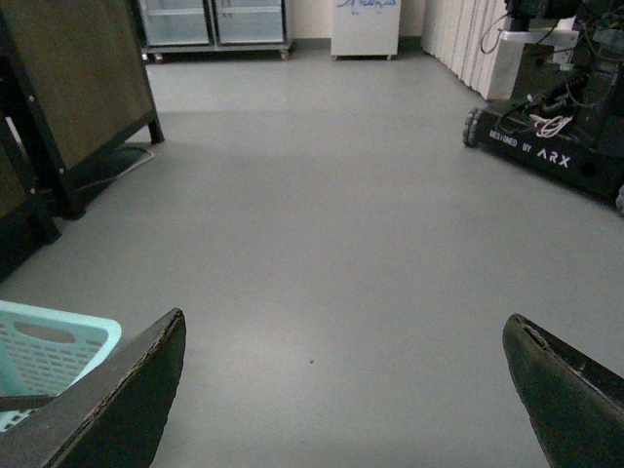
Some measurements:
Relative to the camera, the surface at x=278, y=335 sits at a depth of 743 mm.
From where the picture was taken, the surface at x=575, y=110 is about 1137 mm away.
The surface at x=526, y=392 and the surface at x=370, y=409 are 577 mm apart.
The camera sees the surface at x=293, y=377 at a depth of 666 mm.
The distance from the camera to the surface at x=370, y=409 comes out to 615 mm.
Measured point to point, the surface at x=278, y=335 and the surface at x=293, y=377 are 100 mm apart.
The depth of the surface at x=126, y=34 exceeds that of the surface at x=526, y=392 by 1284 mm.
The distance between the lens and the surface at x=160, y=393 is 85 mm.
